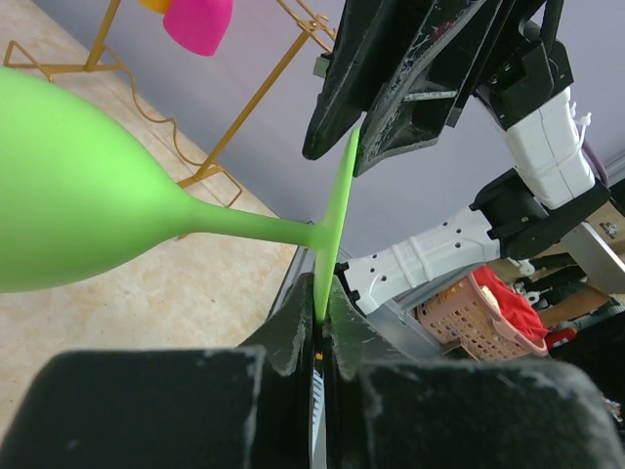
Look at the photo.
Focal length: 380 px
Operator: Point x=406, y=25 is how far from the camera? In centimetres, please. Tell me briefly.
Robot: The estimated depth of point x=406, y=25 from the camera is 14.8 centimetres.
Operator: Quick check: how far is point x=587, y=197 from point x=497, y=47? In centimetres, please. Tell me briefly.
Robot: Point x=497, y=47 lies at a distance from point x=587, y=197 of about 24.7 centimetres.
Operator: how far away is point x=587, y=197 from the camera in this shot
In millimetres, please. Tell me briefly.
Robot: In this image, the depth of point x=587, y=197 is roughly 408 millimetres.
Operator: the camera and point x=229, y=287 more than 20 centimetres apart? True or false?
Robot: True.
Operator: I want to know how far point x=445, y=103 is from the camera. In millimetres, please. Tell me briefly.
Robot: The camera sees point x=445, y=103 at a depth of 170 millimetres.
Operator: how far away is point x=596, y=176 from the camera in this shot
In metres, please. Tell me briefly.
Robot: Point x=596, y=176 appears at a camera distance of 0.404 metres.
